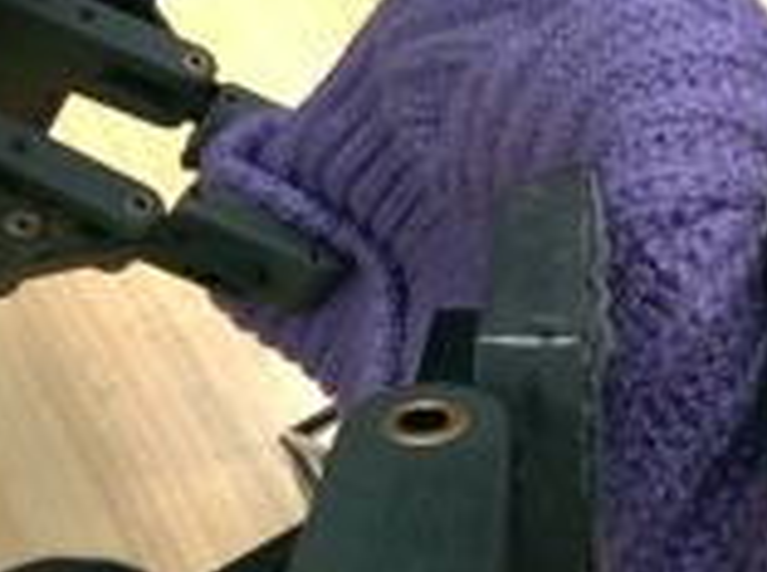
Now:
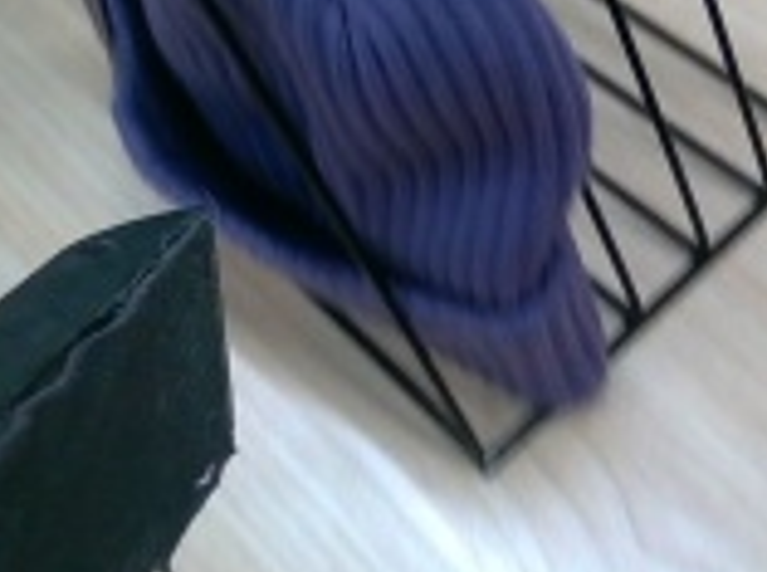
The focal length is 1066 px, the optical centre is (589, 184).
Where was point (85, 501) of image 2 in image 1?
on the gripper
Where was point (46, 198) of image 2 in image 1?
[202, 535]
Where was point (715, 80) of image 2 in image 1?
out of view
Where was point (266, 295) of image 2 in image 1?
out of view
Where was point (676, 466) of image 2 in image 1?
out of view
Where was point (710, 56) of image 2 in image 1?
out of view
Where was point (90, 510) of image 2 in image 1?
on the gripper
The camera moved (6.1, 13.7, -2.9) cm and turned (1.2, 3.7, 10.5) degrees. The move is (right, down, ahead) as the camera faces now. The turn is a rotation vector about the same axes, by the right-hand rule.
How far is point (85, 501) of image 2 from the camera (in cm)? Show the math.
Same point in image 1: it moves with the camera, so can't triangulate
Depth ≈ 7.0 cm
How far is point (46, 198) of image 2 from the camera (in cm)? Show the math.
Same point in image 1: (202, 535)
Lens distortion: small
With the camera's turn undone = (202, 535) rotated by (-1.2, -3.7, -10.5) degrees = (195, 642)
Disparity in y = 642 - 198 = 444 px
Pixels from centre = 642 - 184 = 458 px
Depth = (focal length × move down - pixels from centre × move ahead) / disparity = (1066 × 13.7 - 458 × (-2.9)) / 444 = (14604.2 - (-1328.2)) / 444 = 15932.4 / 444 = 35.9 cm
